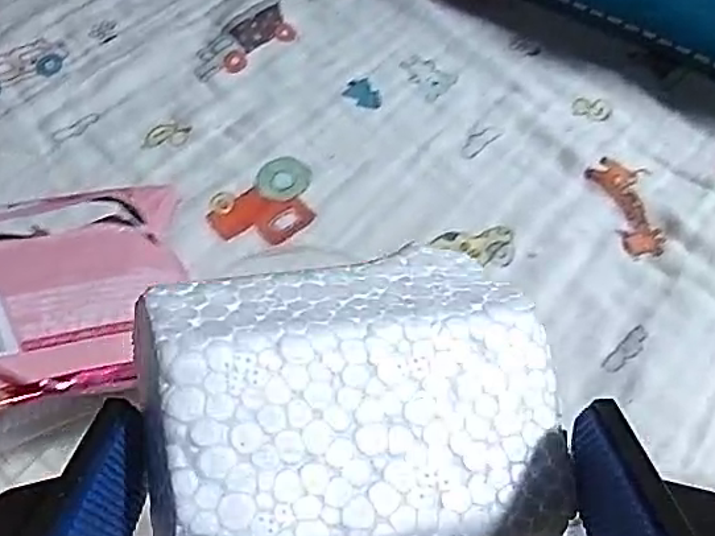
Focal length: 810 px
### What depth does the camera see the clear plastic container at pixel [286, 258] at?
I'd say 28.5 cm.

